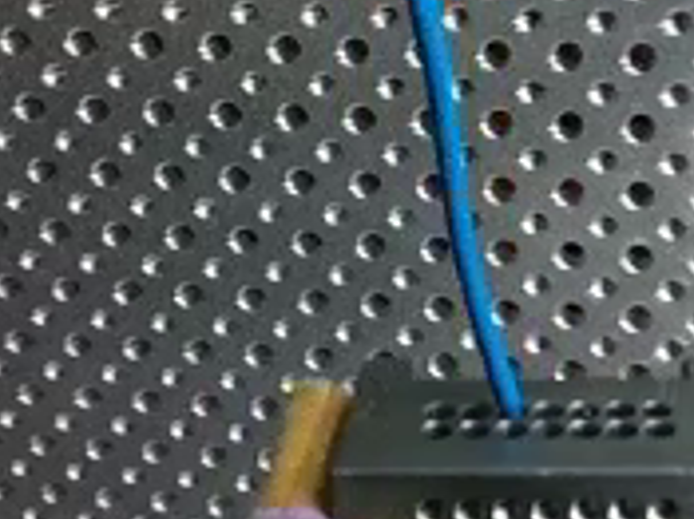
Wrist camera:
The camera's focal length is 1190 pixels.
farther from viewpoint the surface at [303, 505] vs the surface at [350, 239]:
the surface at [350, 239]
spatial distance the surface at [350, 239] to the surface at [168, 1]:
8.5cm
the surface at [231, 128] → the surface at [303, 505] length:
24.8cm
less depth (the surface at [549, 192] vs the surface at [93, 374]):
the surface at [549, 192]
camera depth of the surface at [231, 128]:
35.8cm
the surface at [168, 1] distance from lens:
34.7cm
